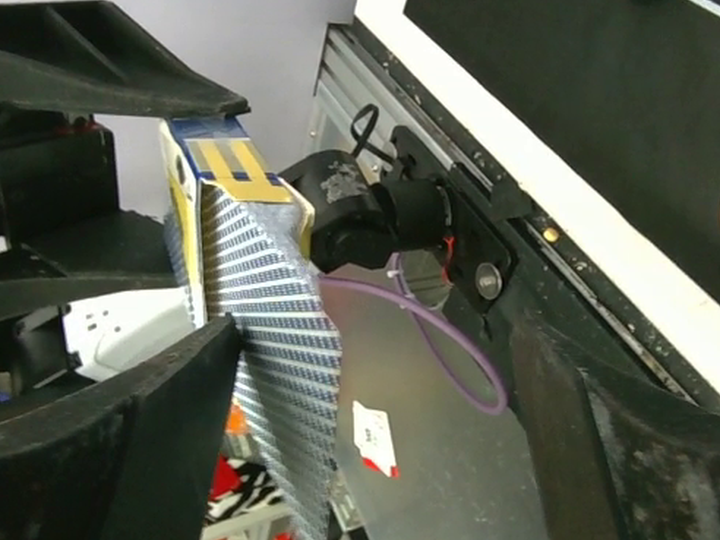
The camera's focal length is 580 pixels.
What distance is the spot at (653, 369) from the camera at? The range from the camera to the spot at (653, 369) is 35.2 centimetres.
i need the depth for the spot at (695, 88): The image puts the spot at (695, 88) at a depth of 29.4 centimetres.
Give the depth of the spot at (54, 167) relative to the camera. The camera sees the spot at (54, 167) at a depth of 23.3 centimetres.
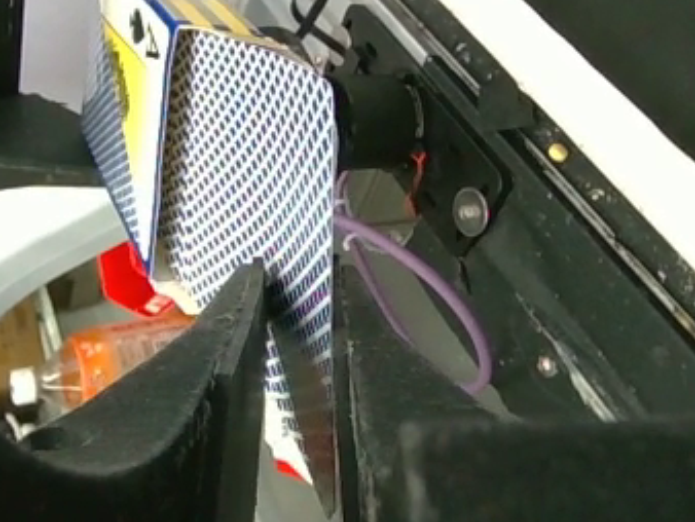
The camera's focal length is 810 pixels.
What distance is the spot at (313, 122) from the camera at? The range from the camera to the spot at (313, 122) is 13.2 centimetres.
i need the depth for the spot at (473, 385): The image puts the spot at (473, 385) at a depth of 48.8 centimetres.
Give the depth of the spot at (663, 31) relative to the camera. The camera sees the spot at (663, 31) at a depth of 37.6 centimetres.
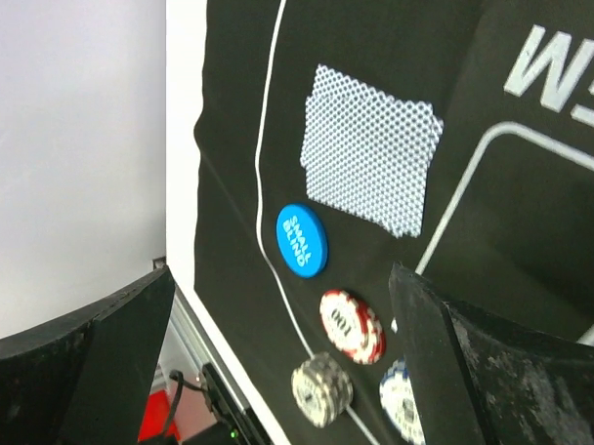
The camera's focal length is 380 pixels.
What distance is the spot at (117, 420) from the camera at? The range from the camera to the spot at (117, 420) is 10.1 centimetres.
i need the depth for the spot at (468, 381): The image puts the spot at (468, 381) at a depth of 8.3 centimetres.
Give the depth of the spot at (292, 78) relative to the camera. The camera sees the spot at (292, 78) at a depth of 23.6 centimetres.
